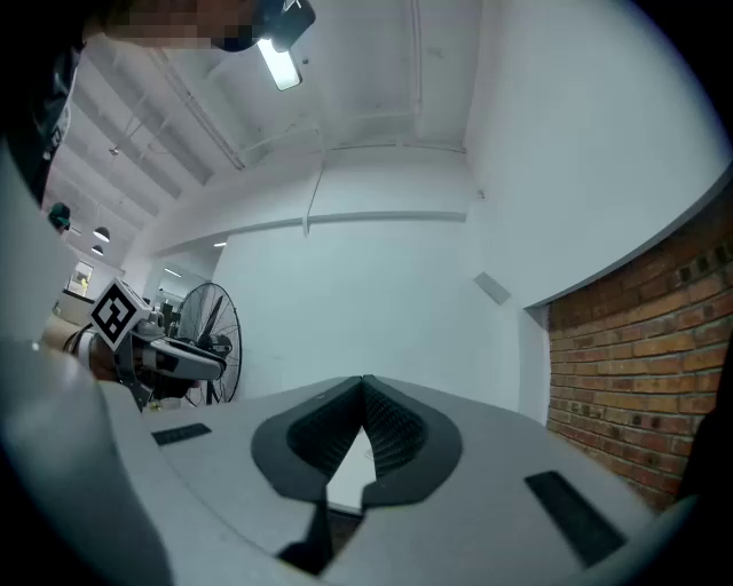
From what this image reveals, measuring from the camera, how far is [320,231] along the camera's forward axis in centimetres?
139.5

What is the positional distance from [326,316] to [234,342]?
0.711 meters

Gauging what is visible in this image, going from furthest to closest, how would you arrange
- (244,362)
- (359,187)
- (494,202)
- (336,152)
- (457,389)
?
(336,152) > (359,187) > (244,362) > (494,202) > (457,389)

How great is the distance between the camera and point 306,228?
1404 millimetres

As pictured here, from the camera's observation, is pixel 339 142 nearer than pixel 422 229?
No

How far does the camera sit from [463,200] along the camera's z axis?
1.192 m

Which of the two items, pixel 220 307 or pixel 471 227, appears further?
pixel 471 227

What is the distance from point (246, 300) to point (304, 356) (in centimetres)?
74.8

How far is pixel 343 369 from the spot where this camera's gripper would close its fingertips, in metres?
1.010

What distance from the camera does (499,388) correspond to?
0.804 meters

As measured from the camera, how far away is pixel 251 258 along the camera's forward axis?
1457 mm

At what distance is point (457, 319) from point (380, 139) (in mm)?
2043

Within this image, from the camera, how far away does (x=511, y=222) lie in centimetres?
85.7

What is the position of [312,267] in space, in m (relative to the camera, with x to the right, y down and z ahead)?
(-0.430, -0.186, 1.288)

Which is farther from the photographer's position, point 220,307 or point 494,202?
point 494,202

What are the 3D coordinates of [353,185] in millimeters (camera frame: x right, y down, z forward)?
(-133, -959, 1426)

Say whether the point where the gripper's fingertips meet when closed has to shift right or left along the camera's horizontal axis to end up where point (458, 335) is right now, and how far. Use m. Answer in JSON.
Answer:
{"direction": "right", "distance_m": 0.555}

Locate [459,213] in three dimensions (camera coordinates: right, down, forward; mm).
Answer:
(699, -594, 1161)

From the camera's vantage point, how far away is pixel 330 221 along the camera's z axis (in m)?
1.410

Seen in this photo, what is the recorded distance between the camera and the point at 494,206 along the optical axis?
3.365ft

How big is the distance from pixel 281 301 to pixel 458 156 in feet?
7.085

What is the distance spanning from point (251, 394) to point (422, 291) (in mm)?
1444

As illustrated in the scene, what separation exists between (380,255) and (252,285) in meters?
1.123

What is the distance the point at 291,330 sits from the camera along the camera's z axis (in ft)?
3.768

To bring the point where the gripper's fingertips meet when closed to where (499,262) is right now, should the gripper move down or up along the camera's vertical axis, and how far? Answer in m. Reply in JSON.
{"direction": "up", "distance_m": 0.228}

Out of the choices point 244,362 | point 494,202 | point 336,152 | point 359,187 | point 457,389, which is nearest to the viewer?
point 457,389

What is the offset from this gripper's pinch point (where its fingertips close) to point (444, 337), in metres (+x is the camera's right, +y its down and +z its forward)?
(0.470, 0.222, 0.866)
